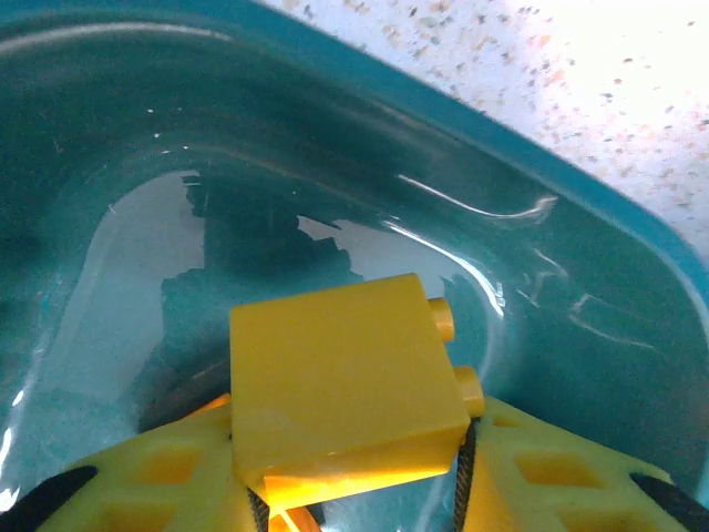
Question: How far away from the viewer does the spot at pixel 223,491 sit, in cm?
Answer: 6.4 centimeters

Question: Report the point-to-point distance between the yellow brick @ 345,378 and the spot at pixel 587,451. Answer in cm.
Answer: 4.2 centimeters

Question: Is it the spot at pixel 682,64 or the spot at pixel 587,451 that's farther from the camera?
Answer: The spot at pixel 682,64

Question: From this vantage point, how far off is the yellow brick @ 345,378, in cm?
Answer: 7.9 centimeters

